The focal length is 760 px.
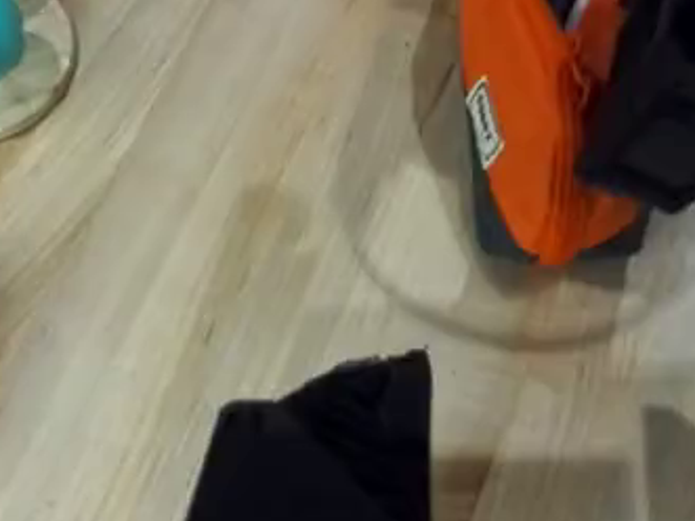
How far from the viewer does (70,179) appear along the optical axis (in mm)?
409

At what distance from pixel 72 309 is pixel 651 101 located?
0.948 ft

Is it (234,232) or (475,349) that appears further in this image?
(234,232)

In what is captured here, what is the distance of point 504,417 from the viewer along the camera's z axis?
338 millimetres

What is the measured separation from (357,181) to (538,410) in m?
0.144

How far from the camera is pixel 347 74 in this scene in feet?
1.345

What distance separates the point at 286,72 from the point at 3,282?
0.575 feet

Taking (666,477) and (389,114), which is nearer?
(666,477)

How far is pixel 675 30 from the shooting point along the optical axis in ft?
0.578

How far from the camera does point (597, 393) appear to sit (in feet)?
1.103

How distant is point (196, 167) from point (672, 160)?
251 mm

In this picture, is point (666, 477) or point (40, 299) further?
point (40, 299)

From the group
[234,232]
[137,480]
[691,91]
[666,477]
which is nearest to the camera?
[691,91]

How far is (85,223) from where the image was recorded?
399 millimetres

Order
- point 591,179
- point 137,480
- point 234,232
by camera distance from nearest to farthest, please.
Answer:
point 591,179 → point 137,480 → point 234,232

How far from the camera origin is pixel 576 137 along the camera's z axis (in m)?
0.263

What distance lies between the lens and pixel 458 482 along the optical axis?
33.1cm

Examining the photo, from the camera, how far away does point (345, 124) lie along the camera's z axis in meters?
0.400

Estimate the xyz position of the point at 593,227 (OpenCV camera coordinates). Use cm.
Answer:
(9.5, -1.3, 28.9)

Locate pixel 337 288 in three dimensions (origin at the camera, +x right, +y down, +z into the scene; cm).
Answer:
(-0.4, 1.4, 37.0)

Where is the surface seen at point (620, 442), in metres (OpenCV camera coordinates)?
(0.122, 0.081, 0.327)

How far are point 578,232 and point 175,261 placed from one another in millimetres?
198
